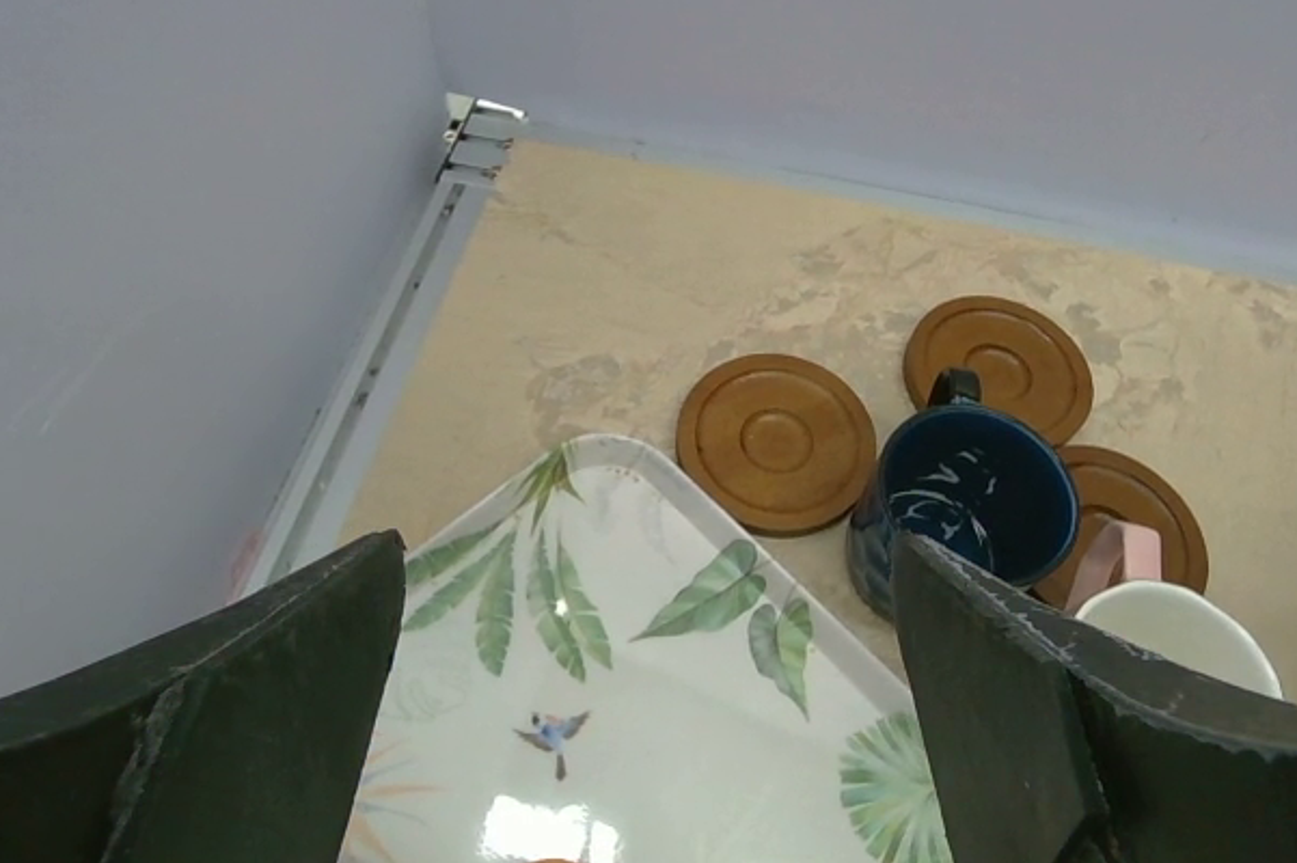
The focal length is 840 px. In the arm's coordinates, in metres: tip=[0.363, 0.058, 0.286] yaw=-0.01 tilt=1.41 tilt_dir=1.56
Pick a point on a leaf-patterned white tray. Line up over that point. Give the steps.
Leaf-patterned white tray: at (622, 695)
Where the gripper would land: (637, 788)
Offset right in the image ≈ -0.008 m
Offset up in the image ≈ 0.040 m
Image right, in the arm's axes = (cos(yaw), sin(yaw)) = (cos(-0.01), sin(-0.01)) = (1.000, -0.010)
Image up, in the arm's axes = (-sin(yaw), cos(yaw)) = (0.010, 1.000)
Move = offset right × image right + offset up × image up = -0.008 × (1.000, -0.010) + 0.040 × (0.010, 1.000) = (-0.008, 0.040) m
New position = tip + move = (0.363, 0.058) + (-0.008, 0.040) = (0.355, 0.098) m
Distance to move = √((-0.008)² + 0.040²) = 0.041 m
Lined up before moving (within 0.02 m)? 0.041 ≥ 0.02, so no
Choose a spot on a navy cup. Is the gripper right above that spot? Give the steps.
Navy cup: at (967, 480)
Where the gripper would land: (637, 788)
Offset right in the image ≈ 0.158 m
Offset up in the image ≈ 0.135 m
Image right, in the arm's axes = (cos(yaw), sin(yaw)) = (cos(-0.01), sin(-0.01)) = (1.000, -0.010)
Image up, in the arm's axes = (-sin(yaw), cos(yaw)) = (0.010, 1.000)
Move = offset right × image right + offset up × image up = 0.158 × (1.000, -0.010) + 0.135 × (0.010, 1.000) = (0.159, 0.133) m
New position = tip + move = (0.363, 0.058) + (0.159, 0.133) = (0.522, 0.191) m
Distance to move = √(0.159² + 0.133²) = 0.207 m
Lined up (within 0.02 m)? 0.207 ≥ 0.02, so no
